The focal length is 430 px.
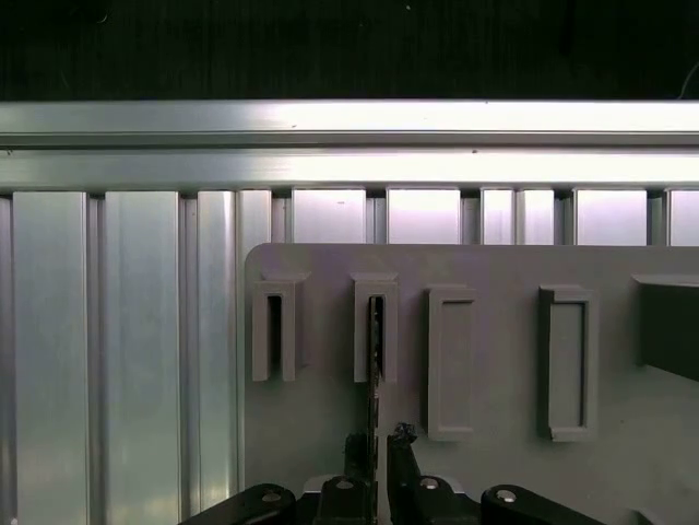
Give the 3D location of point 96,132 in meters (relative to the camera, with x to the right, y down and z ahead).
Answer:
(-0.105, -0.057, 0.179)

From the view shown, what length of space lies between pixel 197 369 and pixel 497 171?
0.495 feet

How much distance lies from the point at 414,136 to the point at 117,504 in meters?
0.201

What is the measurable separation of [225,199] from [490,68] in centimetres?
100.1

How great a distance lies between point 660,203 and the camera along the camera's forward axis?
0.183m

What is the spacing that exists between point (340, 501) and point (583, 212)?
0.483ft

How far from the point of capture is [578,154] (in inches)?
7.11

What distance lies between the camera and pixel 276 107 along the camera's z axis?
17.8cm

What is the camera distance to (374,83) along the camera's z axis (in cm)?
98.9

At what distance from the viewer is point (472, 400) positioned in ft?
0.576

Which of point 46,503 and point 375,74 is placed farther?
point 375,74

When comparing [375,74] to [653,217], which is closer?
[653,217]

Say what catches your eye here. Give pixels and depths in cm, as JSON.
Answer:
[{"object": "aluminium table slats", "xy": [143, 328], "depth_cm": 18.1}, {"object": "grey fixture plate", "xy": [492, 328], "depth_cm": 17.5}]

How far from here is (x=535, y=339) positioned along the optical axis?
17.5cm

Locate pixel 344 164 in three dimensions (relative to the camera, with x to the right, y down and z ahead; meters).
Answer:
(-0.001, -0.043, 0.180)

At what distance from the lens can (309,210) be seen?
0.180m

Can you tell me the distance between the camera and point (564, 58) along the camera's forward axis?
39.40 inches

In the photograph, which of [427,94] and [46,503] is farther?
[427,94]
